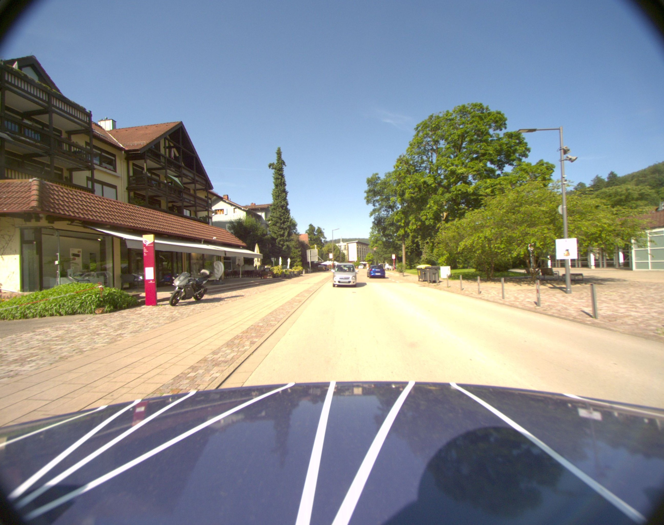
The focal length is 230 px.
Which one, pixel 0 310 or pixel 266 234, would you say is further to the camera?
pixel 266 234

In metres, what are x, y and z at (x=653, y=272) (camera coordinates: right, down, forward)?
(23.67, 0.51, 17.23)

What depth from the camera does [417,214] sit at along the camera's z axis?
31781 millimetres

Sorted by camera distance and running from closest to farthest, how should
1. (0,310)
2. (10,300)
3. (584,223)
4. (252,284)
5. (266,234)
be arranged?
(0,310), (10,300), (584,223), (252,284), (266,234)

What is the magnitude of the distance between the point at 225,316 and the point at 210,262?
1330 cm

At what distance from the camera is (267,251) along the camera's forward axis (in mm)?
36600

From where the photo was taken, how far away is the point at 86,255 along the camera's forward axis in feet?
38.1

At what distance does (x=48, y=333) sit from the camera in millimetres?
5728

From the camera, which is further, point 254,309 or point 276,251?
point 276,251

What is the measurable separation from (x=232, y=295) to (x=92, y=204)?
7000mm

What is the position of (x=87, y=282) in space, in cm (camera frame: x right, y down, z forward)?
(-1099, 77, 1044)

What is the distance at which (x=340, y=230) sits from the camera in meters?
39.4

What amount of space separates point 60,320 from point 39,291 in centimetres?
253

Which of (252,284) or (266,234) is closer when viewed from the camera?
(252,284)

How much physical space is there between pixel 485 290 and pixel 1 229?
21765 millimetres

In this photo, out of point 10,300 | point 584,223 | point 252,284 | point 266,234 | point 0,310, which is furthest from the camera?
point 266,234

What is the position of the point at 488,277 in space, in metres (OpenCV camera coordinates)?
(11.13, 0.90, 16.73)

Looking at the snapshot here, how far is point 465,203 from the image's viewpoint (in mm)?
24527

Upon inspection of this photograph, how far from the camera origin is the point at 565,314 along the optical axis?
725 centimetres

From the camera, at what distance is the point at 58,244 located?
10.4 m

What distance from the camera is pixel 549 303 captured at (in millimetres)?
8849

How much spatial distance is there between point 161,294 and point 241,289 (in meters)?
4.84

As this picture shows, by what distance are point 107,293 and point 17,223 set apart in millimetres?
4839
